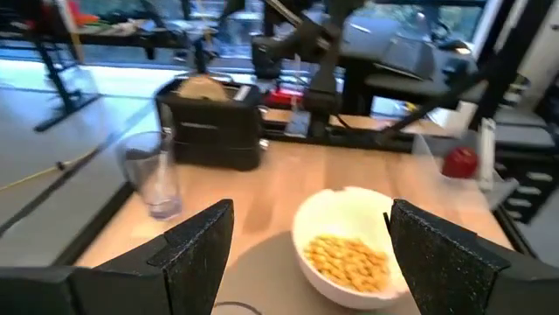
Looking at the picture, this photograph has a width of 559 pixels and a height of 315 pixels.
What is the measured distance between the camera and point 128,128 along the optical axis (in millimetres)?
2504

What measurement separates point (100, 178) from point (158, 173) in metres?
1.84

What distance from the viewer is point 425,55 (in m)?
1.09

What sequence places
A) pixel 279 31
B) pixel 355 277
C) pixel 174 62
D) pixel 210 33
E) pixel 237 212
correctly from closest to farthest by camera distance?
pixel 355 277 < pixel 237 212 < pixel 279 31 < pixel 210 33 < pixel 174 62

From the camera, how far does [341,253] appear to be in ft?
1.37

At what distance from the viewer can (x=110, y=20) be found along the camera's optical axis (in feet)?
6.92

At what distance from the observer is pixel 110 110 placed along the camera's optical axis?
2.77 meters

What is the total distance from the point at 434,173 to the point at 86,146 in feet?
8.38

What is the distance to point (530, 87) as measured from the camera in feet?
9.58

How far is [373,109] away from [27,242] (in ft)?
6.27

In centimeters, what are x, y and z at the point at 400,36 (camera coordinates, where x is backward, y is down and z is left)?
(-124.2, -54.9, -52.4)

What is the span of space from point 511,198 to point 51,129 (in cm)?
317.6

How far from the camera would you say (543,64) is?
2.79m

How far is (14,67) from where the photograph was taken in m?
3.54

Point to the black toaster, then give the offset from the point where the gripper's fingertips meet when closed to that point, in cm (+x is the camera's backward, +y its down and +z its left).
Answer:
[212, 131], offset (-47.7, -7.9, 15.4)

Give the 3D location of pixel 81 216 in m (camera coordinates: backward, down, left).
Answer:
(-1.692, 0.338, 1.212)

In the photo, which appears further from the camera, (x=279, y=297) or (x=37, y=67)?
(x=37, y=67)

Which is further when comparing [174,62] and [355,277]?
[174,62]
